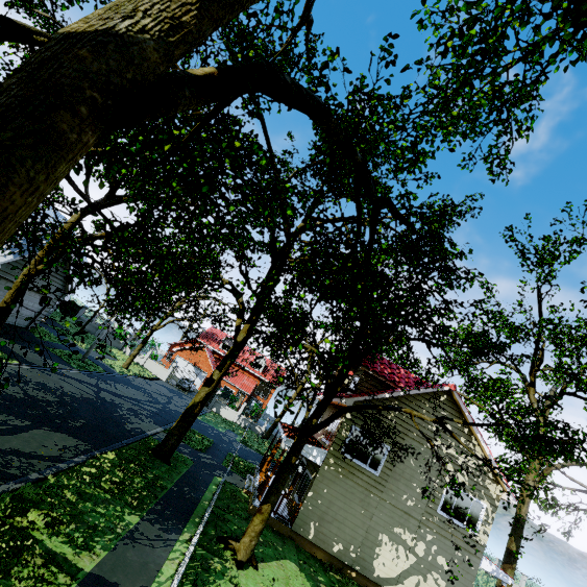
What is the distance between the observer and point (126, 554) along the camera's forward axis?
811 cm

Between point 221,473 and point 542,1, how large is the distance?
21.1 metres

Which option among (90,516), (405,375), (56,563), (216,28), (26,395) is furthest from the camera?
(405,375)

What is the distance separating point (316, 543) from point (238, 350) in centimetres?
923

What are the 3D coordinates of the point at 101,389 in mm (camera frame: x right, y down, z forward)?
(-11933, 5960, 20781)

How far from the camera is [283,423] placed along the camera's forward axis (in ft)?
72.2

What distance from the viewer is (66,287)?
76.3ft

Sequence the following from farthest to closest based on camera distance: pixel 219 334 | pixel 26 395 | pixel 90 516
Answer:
1. pixel 219 334
2. pixel 26 395
3. pixel 90 516

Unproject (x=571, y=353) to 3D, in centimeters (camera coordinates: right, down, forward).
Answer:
(2299, 499, 2775)

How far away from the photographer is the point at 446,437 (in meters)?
16.2

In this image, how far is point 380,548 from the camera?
1476 centimetres

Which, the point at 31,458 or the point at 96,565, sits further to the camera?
the point at 31,458

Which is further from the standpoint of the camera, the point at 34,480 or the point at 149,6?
the point at 34,480

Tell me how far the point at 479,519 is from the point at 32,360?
24.0m

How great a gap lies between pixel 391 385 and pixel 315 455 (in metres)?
5.08

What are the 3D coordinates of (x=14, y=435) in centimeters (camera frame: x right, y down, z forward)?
(-869, 441, 1040)

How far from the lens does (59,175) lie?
2.50 meters

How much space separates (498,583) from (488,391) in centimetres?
1596

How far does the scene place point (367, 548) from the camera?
14715 mm

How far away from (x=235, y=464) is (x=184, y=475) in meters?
7.26

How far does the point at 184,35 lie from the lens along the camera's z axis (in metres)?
2.82

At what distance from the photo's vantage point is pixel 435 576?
14.7m
